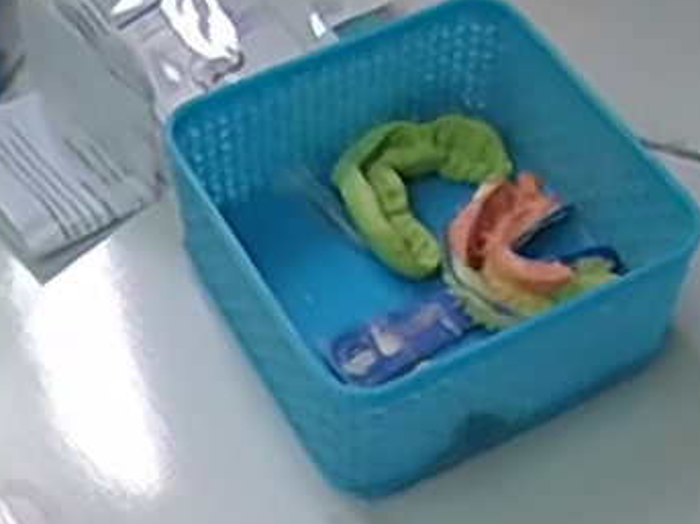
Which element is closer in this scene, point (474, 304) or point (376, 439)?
point (376, 439)

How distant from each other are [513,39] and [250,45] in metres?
0.115

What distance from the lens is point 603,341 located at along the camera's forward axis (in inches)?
16.24

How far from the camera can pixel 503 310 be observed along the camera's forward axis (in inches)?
16.90

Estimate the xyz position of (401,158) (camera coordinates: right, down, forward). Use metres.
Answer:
(0.018, -0.036, 0.472)

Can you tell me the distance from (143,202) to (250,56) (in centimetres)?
7.6

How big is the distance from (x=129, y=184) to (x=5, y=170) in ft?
0.147

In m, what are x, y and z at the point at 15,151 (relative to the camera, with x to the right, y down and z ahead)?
(-0.123, -0.040, 0.494)

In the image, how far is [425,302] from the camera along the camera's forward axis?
17.83 inches

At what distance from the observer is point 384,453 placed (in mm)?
400

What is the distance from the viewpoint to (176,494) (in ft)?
1.333

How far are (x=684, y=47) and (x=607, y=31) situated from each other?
0.113ft

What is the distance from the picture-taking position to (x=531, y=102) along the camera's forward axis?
1.521 ft

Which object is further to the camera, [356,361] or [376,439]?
[356,361]

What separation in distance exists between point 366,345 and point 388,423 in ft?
0.194

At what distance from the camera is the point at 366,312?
17.78 inches

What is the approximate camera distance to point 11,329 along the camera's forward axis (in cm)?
71.7

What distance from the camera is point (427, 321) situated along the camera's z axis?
447mm

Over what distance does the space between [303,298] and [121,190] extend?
0.086 m

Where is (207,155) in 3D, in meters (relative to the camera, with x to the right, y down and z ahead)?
(-0.048, -0.035, 0.455)
